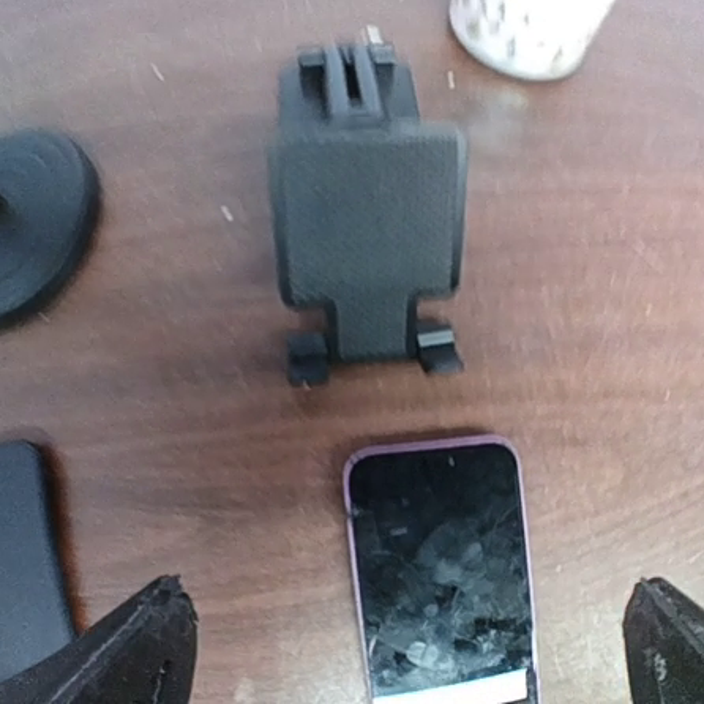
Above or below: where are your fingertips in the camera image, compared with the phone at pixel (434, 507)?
below
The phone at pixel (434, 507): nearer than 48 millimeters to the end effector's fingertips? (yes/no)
no
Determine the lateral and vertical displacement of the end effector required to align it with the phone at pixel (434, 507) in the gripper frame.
right: 10 millimeters; down: 57 millimeters
